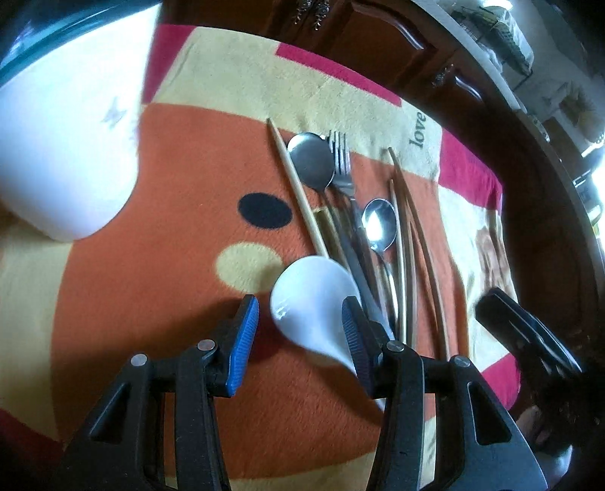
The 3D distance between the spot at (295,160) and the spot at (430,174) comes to 0.19 m.
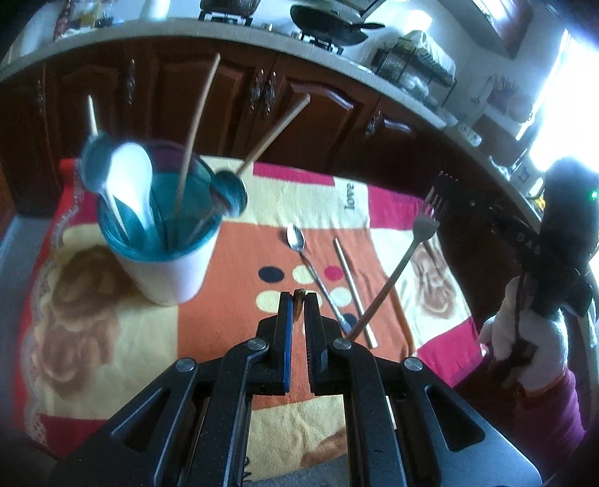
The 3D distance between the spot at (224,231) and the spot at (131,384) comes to 0.25 m.
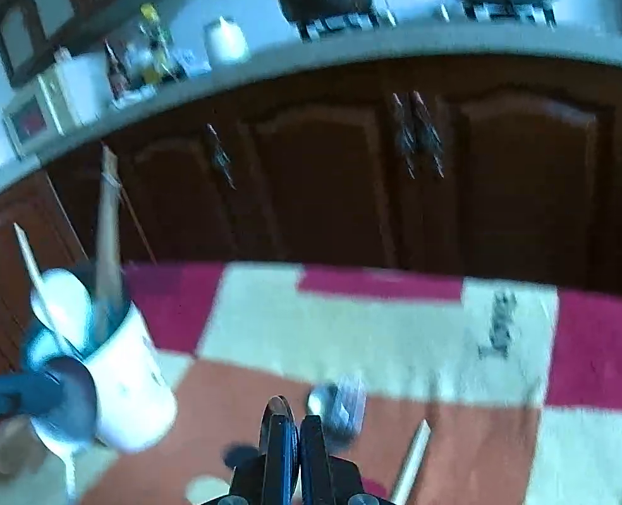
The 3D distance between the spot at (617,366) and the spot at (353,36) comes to 0.58 m.
